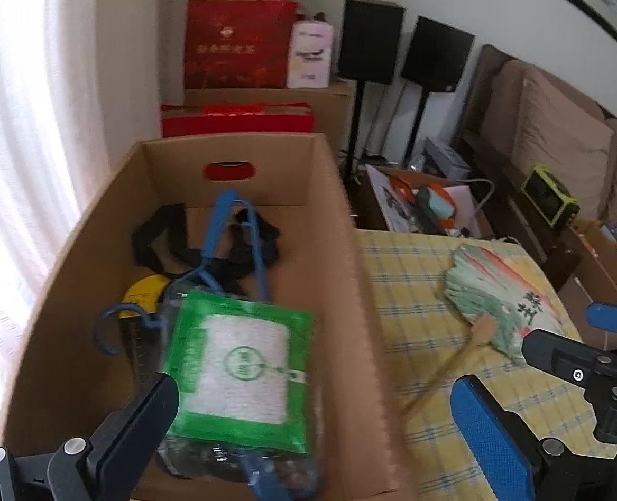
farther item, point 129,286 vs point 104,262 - Point 129,286
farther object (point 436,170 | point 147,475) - Point 436,170
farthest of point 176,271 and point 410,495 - Point 176,271
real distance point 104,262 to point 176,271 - 8.5 cm
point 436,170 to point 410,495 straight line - 111.2 cm
